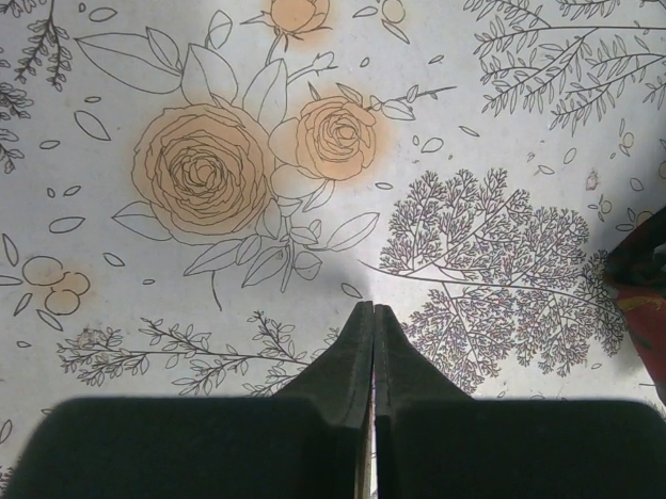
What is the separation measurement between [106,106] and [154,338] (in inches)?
2.65

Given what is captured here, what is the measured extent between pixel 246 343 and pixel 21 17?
105mm

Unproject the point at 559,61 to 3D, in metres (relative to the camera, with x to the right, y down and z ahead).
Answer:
(0.084, -0.070, 0.161)

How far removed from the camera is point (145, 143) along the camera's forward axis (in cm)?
13.4

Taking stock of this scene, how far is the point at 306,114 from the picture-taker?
14.3 cm

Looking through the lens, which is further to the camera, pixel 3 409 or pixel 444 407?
pixel 3 409

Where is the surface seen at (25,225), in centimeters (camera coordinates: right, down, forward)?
(-8.1, -0.6, 13.1)

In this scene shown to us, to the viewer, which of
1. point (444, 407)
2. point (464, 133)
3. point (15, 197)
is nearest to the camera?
point (444, 407)

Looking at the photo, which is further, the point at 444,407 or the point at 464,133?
the point at 464,133

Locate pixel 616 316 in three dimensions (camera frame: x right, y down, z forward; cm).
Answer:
(12.6, 3.0, 19.1)

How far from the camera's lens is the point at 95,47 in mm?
127

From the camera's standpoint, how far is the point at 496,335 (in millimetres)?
176

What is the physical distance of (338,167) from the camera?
148 mm

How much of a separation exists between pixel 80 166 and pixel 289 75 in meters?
0.063

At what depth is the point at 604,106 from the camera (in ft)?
0.554

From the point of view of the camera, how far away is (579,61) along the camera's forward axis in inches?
6.40

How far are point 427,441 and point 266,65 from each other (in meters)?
0.128

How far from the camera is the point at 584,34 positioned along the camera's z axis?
16.1 cm

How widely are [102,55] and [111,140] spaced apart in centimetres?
2.2

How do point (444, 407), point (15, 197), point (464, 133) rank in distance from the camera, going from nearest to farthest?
point (444, 407)
point (15, 197)
point (464, 133)

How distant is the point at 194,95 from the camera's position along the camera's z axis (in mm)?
135

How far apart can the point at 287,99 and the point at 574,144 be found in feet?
0.363

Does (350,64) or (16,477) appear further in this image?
(350,64)
